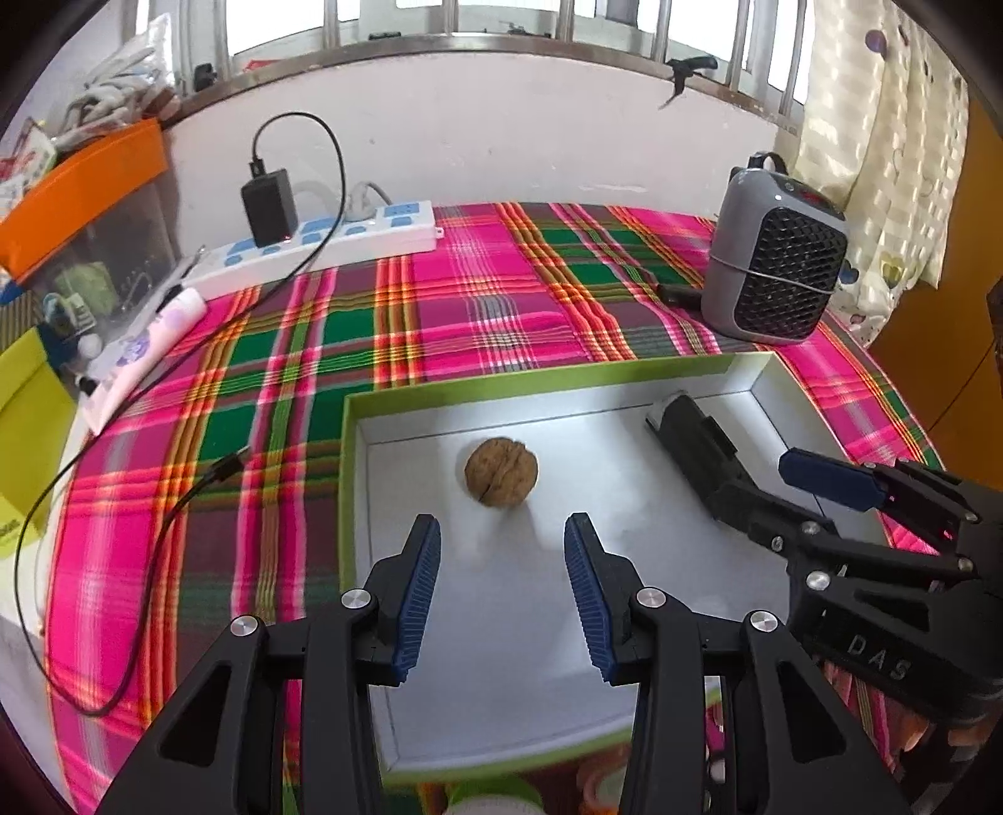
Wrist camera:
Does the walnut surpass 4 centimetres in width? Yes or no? no
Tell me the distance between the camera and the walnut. around 14.9 centimetres
